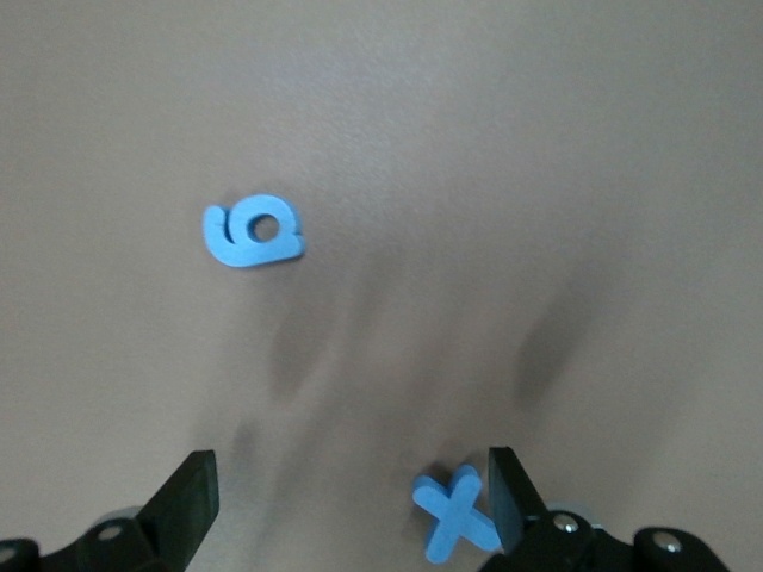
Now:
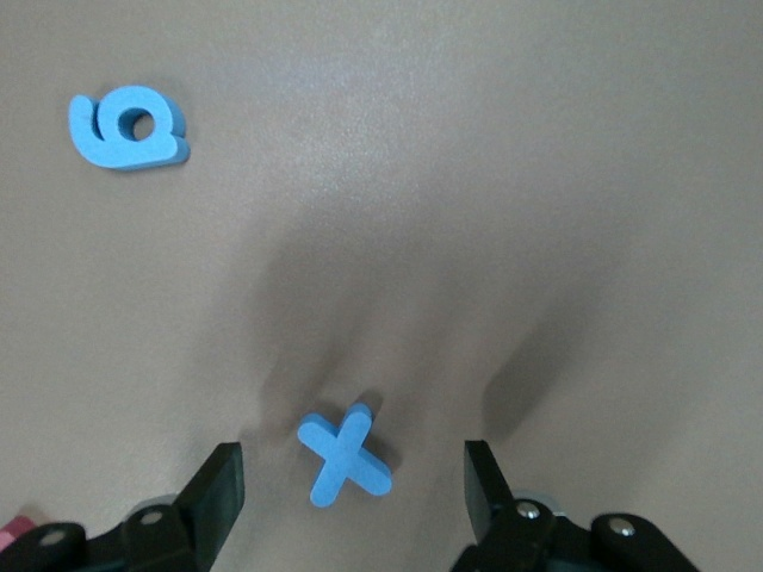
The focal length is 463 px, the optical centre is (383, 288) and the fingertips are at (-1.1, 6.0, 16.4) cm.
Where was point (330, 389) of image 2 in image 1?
[439, 453]
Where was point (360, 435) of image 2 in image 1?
[471, 496]
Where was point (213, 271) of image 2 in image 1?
[331, 350]
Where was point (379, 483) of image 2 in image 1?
[490, 539]
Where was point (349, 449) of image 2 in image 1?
[462, 509]
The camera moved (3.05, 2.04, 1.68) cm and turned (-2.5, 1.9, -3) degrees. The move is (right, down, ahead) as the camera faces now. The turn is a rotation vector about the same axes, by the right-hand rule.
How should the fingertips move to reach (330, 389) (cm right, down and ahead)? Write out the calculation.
Match in image 1: (439, 453)
Lens distortion: small
Without the rotation = (439, 453) rotated by (2.5, -1.9, 3) degrees = (415, 432)
Disparity in x = 415 - 330 = 85 px
Pixels from centre = 415 - 383 = 32 px
Depth = (focal length * move right - pixels from centre * move ahead) / disparity = (463 * 3.05 - 32 * 1.68) / 85 = (1412.15 - 53.76) / 85 = 1358.39 / 85 = 16.0 cm
Right of the camera = (x - centre x) * depth / focal length = (330 - 383) * 16.0 / 463 = -1.8 cm
Down from the camera = (y - centre y) * depth / focal length = (389 - 288) * 16.0 / 463 = 3.5 cm
From the fingertips = (right, down, depth) - fingertips = (-1.8, 3.5, 16.0) - (-1.1, 6.0, 16.4) = (-0.7, -2.5, -0.4) cm
Between the fingers? no
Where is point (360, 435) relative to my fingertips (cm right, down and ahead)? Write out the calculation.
Match in image 1: (471, 496)
Lens distortion: small
Without the rotation = (471, 496) rotated by (2.5, -1.9, 3) degrees = (444, 475)
Disparity in x = 444 - 360 = 84 px
Pixels from centre = 444 - 383 = 61 px
Depth = (focal length * move right - pixels from centre * move ahead) / disparity = (463 * 3.05 - 61 * 1.68) / 84 = (1412.15 - 102.48) / 84 = 1309.67 / 84 = 15.6 cm
Right of the camera = (x - centre x) * depth / focal length = (360 - 383) * 15.6 / 463 = -0.8 cm
Down from the camera = (y - centre y) * depth / focal length = (435 - 288) * 15.6 / 463 = 5.0 cm
From the fingertips = (right, down, depth) - fingertips = (-0.8, 5.0, 15.6) - (-1.1, 6.0, 16.4) = (0.3, -1.0, -0.8) cm
Between the fingers? maybe
